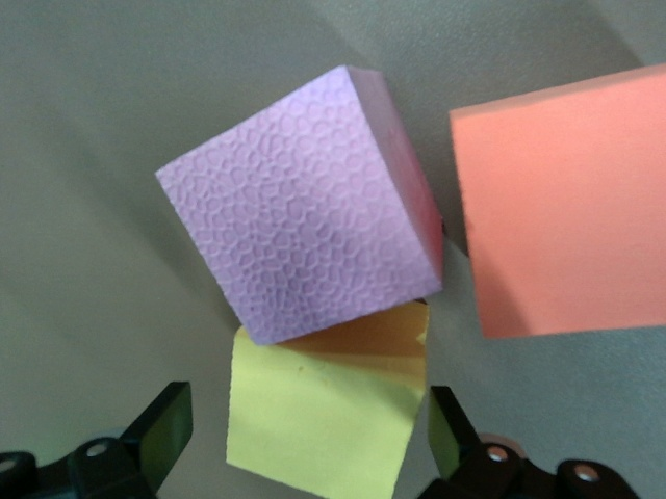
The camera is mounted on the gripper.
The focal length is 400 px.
Q: Tell me how to nudge the arm so it's aiming right at the orange block at (563, 163). Report lengths in millimeters.
A: right by 62 / up by 89
Q: How far must the fingertips go to be at the lilac-pink block at (306, 208)? Report lengths in millimeters. Number only.
A: 95
Q: What is the depth value of the orange block at (563, 163)? Report lengths in millimeters. Number only.
A: 91
